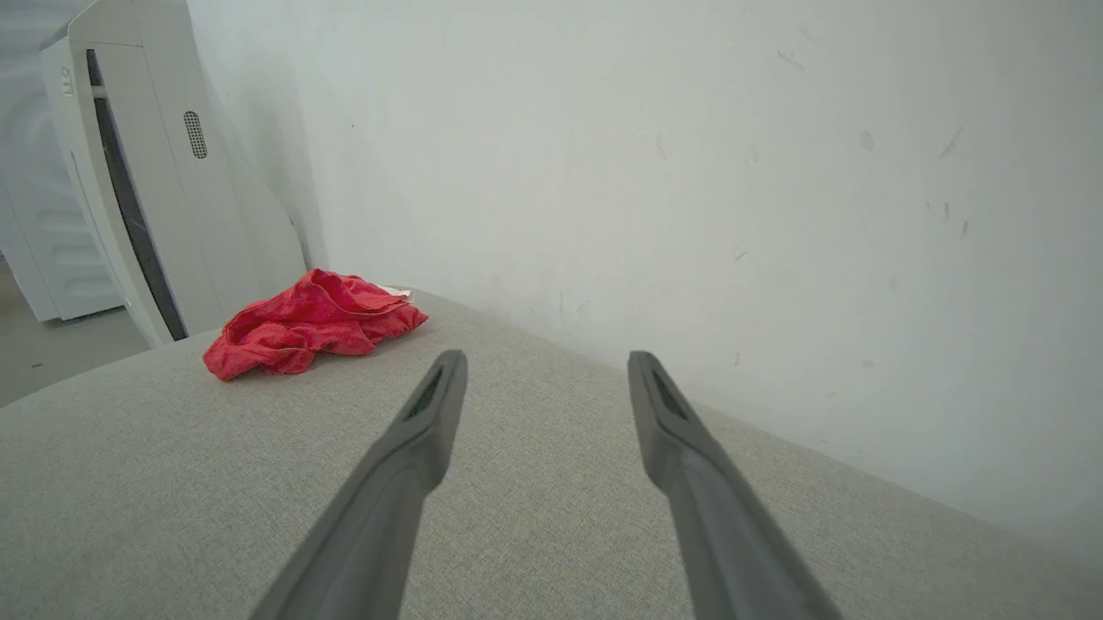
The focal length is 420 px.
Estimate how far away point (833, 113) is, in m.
0.39
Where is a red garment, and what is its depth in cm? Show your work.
Location: (334, 313)
Edges: (216, 374), (382, 289)
Apparent size = √((382 − 216)² + (374 − 289)²) = 186 px
Actual size ≈ 18.1 cm
Distance from the camera = focal length × actual size / apparent size = 420 × 18.1 / 186 = 40.9 cm
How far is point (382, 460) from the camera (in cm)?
8.1
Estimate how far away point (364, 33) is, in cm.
73.9
